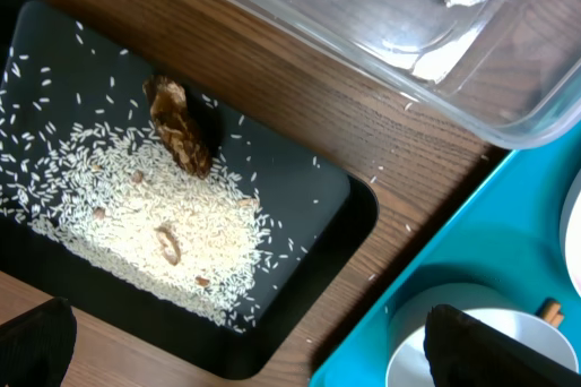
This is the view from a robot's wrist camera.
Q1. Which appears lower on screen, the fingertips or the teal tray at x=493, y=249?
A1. the fingertips

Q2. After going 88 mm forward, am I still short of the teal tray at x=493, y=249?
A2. yes

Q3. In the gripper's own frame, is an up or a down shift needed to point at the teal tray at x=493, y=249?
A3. down

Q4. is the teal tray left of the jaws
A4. no

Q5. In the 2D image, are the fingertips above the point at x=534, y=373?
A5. yes

